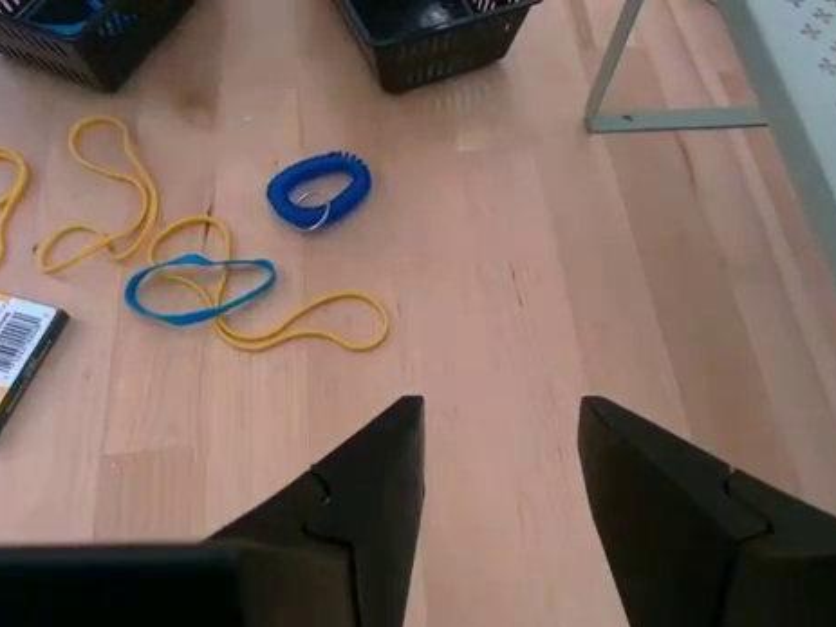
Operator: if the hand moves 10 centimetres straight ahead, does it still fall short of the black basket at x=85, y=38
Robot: Yes.
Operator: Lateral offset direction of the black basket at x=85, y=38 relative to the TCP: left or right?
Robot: left
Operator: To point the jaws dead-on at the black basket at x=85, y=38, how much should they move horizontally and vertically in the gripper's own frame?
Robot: 20.9 centimetres to the left; 8.9 centimetres up.
